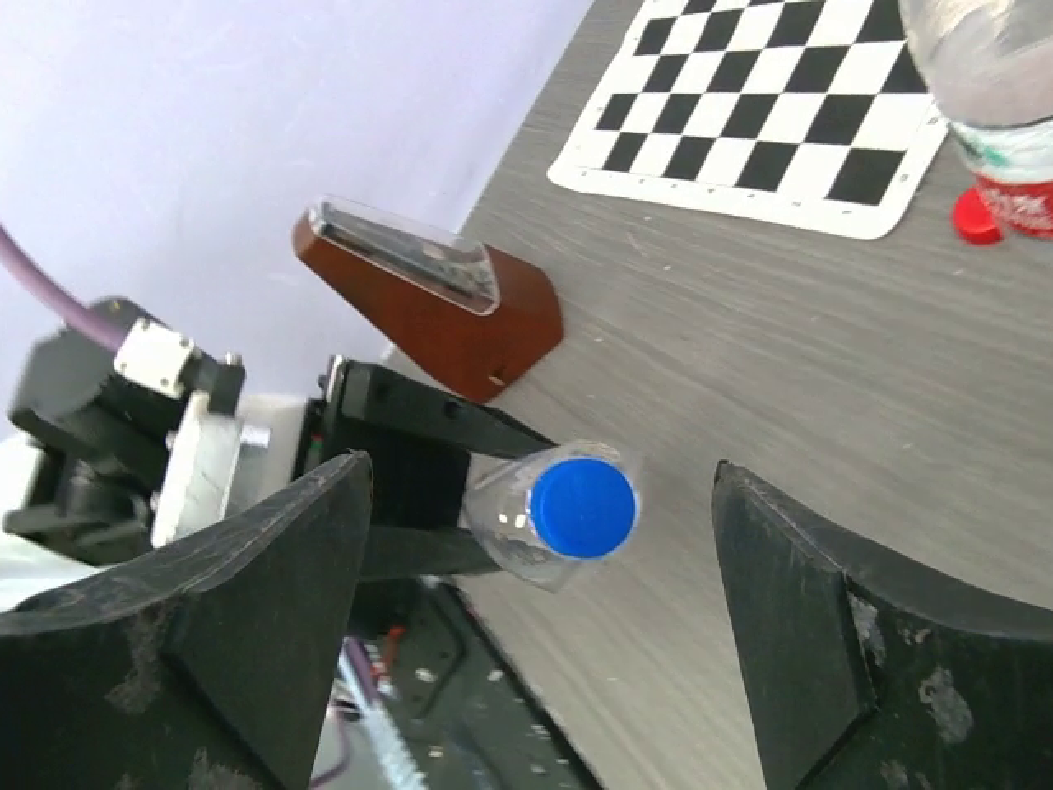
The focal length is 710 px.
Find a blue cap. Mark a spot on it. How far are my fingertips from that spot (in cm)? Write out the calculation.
Where the fingertips would meet: at (537, 478), depth ≈ 14.9 cm
Blue cap: at (584, 492), depth ≈ 20.8 cm
Forward = object depth - fingertip depth = 20.8 - 14.9 = 5.9 cm
Right of the fingertips ≈ 1.3 cm
Down from the fingertips ≈ 1.1 cm
Straight-line distance = √(forward² + right² + down²) = √(5.9² + 1.3² + 1.1²) = 6.1 cm
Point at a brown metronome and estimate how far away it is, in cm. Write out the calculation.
Location: (448, 295)
Edge pixels: (350, 203), (532, 365)
Span in pixels = √((532 - 350)² + (365 - 203)²) = 244 px
Physical span ≈ 18.2 cm
Distance from the camera = focal length × physical span / span in pixels = 710 × 18.2 / 244 = 53.0 cm
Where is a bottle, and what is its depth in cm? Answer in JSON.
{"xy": [1034, 66], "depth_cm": 22.2}
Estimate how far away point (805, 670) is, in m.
0.10
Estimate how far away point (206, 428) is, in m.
0.22
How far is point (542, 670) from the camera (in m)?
0.47
